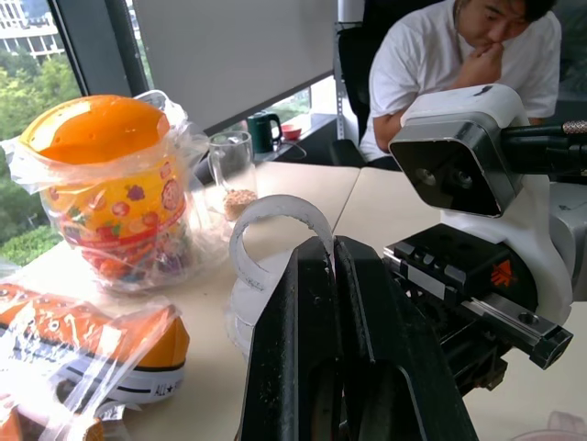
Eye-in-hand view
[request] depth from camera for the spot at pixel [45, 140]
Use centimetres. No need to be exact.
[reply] Close to 34 cm.
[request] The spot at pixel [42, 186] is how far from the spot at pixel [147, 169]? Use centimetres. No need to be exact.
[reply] That's roughly 10 cm.
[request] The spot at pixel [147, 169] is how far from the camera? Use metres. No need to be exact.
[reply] Maybe 0.37 m.
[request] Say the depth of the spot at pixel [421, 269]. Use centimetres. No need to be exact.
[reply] 14 cm.
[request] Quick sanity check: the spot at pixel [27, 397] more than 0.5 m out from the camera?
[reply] No.
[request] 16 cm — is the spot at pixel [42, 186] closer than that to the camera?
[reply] No.
